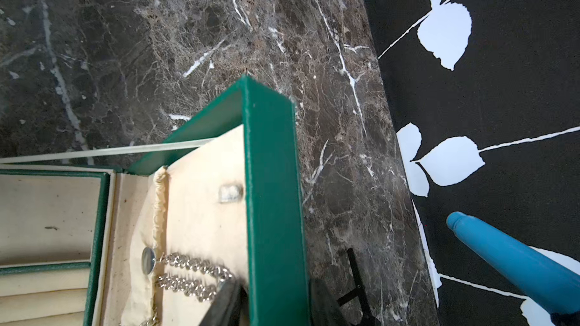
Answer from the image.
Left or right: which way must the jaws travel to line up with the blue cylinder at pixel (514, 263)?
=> Should be right.
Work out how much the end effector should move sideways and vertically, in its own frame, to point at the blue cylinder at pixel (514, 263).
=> Shift 204 mm right and 62 mm down.
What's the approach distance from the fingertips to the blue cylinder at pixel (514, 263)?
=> 66 mm more.
